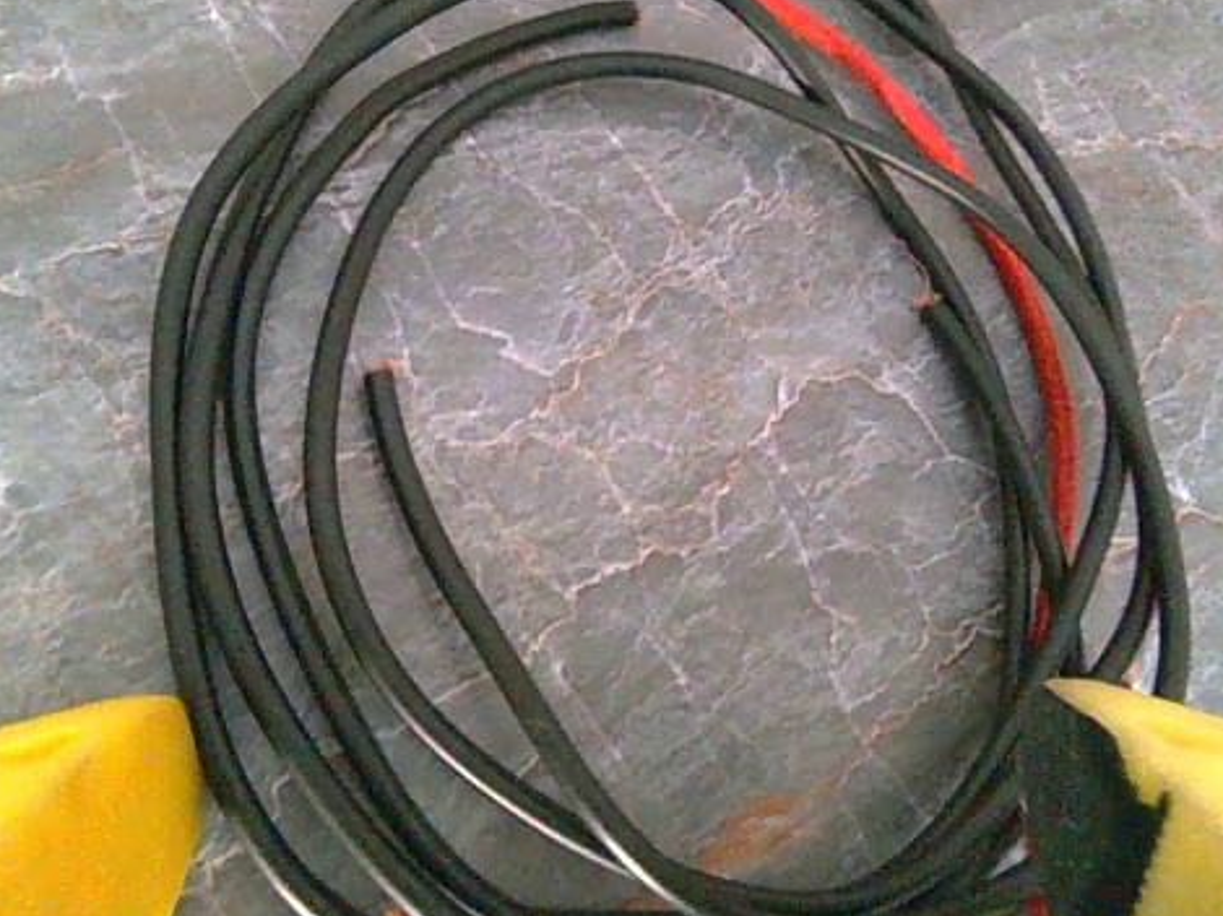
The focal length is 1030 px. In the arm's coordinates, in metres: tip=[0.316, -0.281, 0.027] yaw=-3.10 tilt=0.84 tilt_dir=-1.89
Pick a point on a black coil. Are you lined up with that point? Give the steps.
Black coil: at (940, 906)
Where the gripper would land, going straight down: (571, 737)
Error right in the picture ≈ 0.041 m
Error up in the picture ≈ -0.018 m
Picture right, in the arm's axes = (cos(yaw), sin(yaw)) = (cos(-3.10), sin(-3.10)) = (-0.999, -0.042)
Picture up, in the arm's axes = (-sin(yaw), cos(yaw)) = (0.042, -0.999)
Move = error right · picture right + error up · picture up = 0.041 · (-0.999, -0.042) + (-0.018) · (0.042, -0.999) = (-0.042, 0.016) m
New position = tip + move = (0.316, -0.281) + (-0.042, 0.016) = (0.274, -0.265) m
Length of the move = √((-0.042)² + 0.016²) = 0.045 m
Lined up (within 0.02 m)? 0.045 ≥ 0.02, so no
